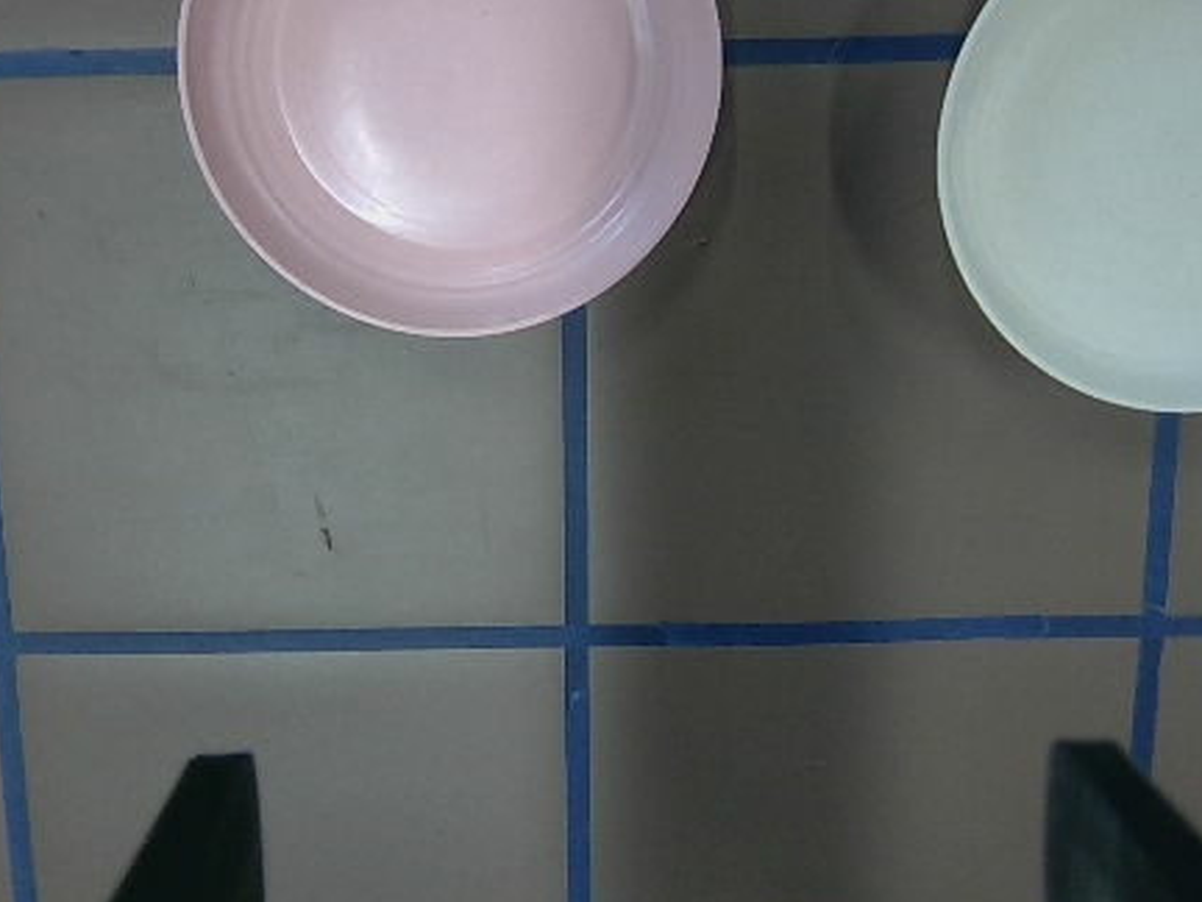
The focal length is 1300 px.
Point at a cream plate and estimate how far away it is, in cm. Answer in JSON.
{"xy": [1192, 140], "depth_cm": 49.9}
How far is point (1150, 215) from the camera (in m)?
0.506
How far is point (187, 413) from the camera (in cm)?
53.5
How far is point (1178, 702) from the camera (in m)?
0.559
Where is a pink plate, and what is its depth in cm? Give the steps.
Position in the image: (446, 59)
Edge pixels: (179, 59), (722, 59)
Span in pixels = 722 - 179 = 543 px
True span ≈ 20.5 cm
Depth = focal length × true span / span in pixels = 1300 × 20.5 / 543 = 49.1 cm
